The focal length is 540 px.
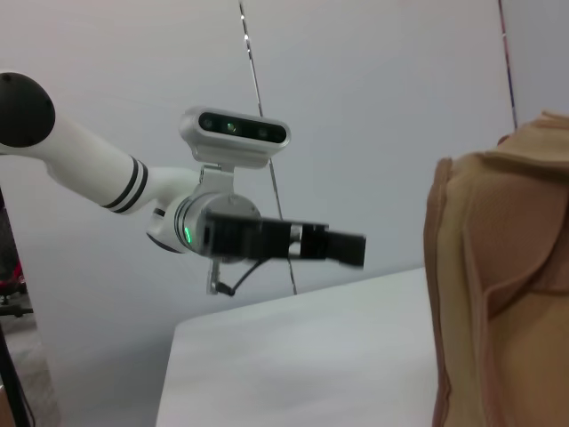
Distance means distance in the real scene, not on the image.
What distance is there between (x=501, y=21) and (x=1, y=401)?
1.447 m

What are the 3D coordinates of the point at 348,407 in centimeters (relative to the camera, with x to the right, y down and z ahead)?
(5.1, 16.9, 47.5)

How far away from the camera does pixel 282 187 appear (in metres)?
0.846

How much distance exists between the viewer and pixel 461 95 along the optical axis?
2.858 feet

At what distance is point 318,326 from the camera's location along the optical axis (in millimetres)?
685

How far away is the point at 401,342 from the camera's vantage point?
1.950 ft

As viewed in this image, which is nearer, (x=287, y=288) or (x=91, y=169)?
(x=91, y=169)

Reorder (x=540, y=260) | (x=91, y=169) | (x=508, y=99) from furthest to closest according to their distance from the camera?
(x=508, y=99) → (x=91, y=169) → (x=540, y=260)

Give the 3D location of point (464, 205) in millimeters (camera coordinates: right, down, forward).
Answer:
(95, -5, 297)

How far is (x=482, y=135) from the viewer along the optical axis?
880 mm

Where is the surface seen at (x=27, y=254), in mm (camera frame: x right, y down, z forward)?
(-387, 59, 798)

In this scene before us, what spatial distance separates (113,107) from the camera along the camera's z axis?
2.618 ft

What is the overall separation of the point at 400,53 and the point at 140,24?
397mm

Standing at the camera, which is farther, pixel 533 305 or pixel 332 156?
pixel 332 156

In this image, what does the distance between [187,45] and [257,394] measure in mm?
523

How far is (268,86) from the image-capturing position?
828 millimetres

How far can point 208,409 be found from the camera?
20.38 inches

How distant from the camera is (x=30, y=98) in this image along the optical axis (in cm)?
43.9

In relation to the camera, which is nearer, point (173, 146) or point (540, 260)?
point (540, 260)

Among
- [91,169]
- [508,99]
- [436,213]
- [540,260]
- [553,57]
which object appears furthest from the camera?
[508,99]

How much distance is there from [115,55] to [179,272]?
1.098 feet

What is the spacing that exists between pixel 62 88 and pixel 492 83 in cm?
66.3

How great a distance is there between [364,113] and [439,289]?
57.3 cm
